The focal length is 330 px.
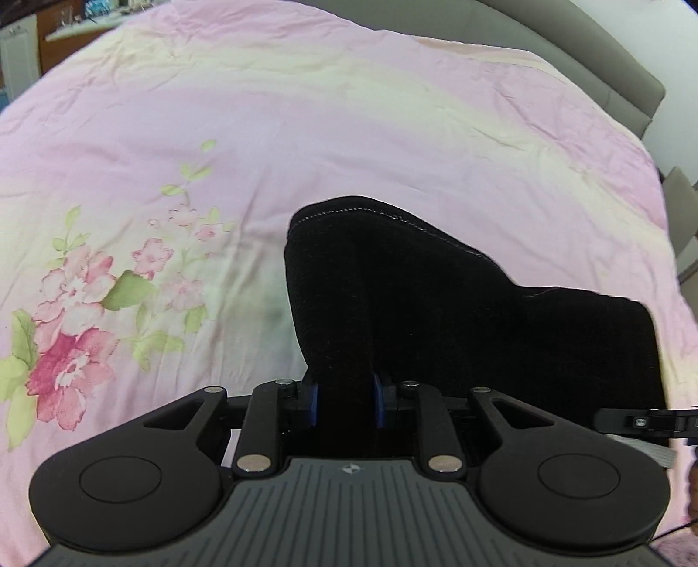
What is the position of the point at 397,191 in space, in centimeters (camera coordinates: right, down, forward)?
(5.5, -11.0, 35.0)

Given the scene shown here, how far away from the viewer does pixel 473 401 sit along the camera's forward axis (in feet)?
0.294

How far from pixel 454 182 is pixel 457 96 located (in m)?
0.341

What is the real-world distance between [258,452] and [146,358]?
167 millimetres

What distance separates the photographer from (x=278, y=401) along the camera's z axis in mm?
91

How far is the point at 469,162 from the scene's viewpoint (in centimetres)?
43.6

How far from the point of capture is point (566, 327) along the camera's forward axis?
0.198 m

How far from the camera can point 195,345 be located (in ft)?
0.663

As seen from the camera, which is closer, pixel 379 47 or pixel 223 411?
pixel 223 411

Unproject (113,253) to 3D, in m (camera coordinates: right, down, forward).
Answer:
(-0.192, -0.030, 0.212)

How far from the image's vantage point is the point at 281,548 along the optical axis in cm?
3.9

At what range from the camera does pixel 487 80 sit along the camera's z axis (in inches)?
27.48

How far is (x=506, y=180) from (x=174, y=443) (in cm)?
52.4

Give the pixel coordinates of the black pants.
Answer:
[436, 314]

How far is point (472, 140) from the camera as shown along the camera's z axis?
0.479 metres

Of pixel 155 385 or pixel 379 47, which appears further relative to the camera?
pixel 379 47

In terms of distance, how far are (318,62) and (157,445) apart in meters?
0.629

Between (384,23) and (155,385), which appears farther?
(384,23)

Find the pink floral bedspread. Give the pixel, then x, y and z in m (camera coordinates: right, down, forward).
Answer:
[305,130], at (-0.053, -0.197, 0.364)
